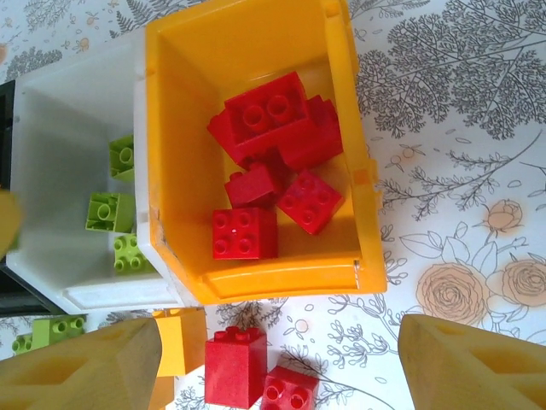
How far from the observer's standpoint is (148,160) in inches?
7.62

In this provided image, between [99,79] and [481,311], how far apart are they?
0.980ft

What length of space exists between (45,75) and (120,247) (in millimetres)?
136

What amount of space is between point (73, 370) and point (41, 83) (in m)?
0.25

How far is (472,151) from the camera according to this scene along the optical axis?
20.7 cm

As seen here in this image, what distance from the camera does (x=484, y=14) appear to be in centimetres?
21.6

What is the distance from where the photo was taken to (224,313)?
0.817 ft

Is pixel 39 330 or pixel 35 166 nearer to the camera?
pixel 35 166

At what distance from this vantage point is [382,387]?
8.10 inches

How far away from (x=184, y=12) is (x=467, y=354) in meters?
0.22

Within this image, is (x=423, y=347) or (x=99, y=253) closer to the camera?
(x=423, y=347)

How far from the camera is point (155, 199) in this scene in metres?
0.19

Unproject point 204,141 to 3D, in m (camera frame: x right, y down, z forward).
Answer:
(-0.051, -0.045, 0.238)

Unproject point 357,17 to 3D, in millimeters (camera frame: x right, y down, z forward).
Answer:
(61, -139, 246)

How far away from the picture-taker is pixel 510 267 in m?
0.19

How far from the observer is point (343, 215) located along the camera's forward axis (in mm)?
226

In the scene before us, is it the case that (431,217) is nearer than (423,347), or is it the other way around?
(423,347)
